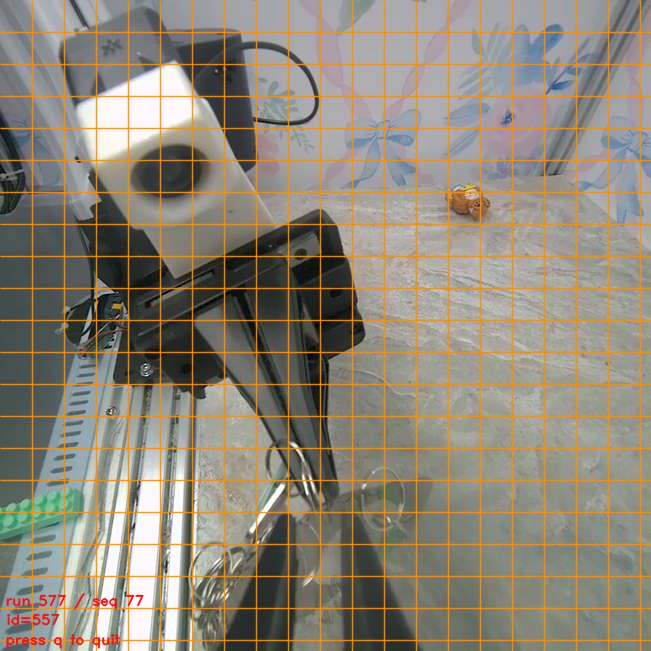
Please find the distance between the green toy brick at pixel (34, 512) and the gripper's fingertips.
32.3 centimeters
